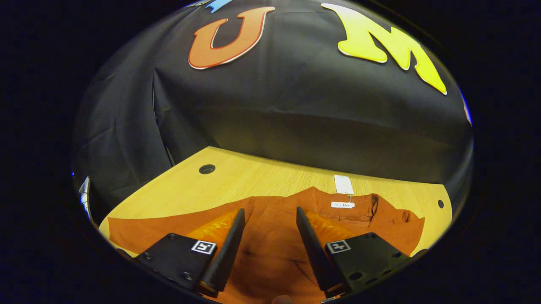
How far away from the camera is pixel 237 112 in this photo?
1.135 feet

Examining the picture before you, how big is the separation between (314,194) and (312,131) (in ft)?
0.549

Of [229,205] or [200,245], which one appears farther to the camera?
[229,205]

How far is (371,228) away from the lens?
0.171 m

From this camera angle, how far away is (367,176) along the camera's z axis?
1.107 ft

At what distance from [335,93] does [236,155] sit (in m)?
0.378

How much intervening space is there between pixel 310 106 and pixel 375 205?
29.9cm

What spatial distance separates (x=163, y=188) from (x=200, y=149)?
29.9cm

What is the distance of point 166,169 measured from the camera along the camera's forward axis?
510 millimetres

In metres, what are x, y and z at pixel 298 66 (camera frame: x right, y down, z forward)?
(0.058, -0.215, 0.222)

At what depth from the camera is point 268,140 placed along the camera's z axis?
1.262 feet

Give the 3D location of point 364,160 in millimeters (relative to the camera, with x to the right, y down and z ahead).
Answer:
(254, 14, 307)

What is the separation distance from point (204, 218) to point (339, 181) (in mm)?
343

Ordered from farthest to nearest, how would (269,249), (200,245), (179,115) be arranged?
(179,115), (269,249), (200,245)

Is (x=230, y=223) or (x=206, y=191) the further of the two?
(x=206, y=191)

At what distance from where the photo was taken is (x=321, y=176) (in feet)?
1.161

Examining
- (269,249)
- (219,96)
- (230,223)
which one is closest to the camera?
(230,223)

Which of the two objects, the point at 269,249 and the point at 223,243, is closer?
the point at 223,243

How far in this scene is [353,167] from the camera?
340mm

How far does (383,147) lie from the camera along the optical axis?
0.842ft

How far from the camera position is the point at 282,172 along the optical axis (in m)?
0.379

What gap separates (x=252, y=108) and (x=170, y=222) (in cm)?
36.0

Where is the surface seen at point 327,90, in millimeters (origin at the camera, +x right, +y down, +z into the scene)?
(118, -155, 233)
